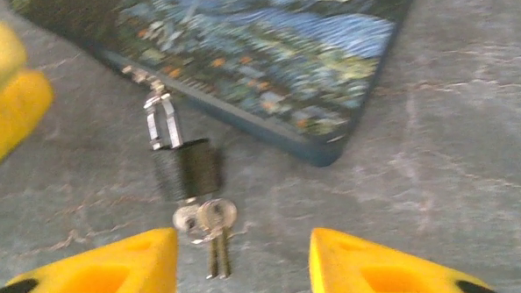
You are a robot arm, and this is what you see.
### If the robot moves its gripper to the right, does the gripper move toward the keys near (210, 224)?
No.

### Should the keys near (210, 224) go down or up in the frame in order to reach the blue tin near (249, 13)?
Up.

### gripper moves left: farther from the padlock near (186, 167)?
No.

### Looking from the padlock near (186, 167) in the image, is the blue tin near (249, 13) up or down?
Up.

